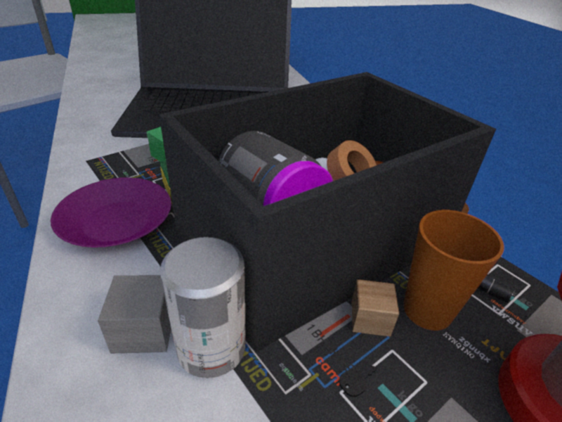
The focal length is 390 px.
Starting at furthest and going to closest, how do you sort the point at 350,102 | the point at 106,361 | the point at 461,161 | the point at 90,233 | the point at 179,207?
the point at 350,102, the point at 90,233, the point at 179,207, the point at 461,161, the point at 106,361

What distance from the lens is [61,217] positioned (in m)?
0.504

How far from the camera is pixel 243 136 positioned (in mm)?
446

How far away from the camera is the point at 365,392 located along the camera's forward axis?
36.1 centimetres

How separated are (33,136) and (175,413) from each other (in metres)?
2.088

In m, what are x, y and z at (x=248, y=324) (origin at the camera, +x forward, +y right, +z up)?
(0.382, -0.032, -0.110)

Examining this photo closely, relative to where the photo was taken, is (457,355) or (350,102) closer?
(457,355)

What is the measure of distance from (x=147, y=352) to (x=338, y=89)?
389 millimetres

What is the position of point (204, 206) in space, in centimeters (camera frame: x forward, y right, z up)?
(37.9, -7.4, 0.4)

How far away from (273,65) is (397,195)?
59.8 cm

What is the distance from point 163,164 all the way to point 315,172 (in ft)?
0.949

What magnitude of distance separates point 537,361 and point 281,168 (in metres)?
0.293

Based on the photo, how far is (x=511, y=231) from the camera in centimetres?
157.2

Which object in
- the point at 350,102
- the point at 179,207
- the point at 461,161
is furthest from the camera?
the point at 350,102

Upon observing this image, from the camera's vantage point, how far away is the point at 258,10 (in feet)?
2.759

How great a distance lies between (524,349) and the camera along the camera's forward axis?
0.364m

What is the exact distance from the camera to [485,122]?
2.396m

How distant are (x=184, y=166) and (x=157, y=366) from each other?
194 mm

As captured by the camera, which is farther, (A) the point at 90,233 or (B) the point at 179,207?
(A) the point at 90,233

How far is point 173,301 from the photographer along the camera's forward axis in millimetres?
301

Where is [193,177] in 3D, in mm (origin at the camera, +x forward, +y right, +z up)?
(380, -85, 32)

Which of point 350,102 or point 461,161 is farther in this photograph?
point 350,102

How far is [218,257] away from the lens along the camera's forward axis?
317 millimetres
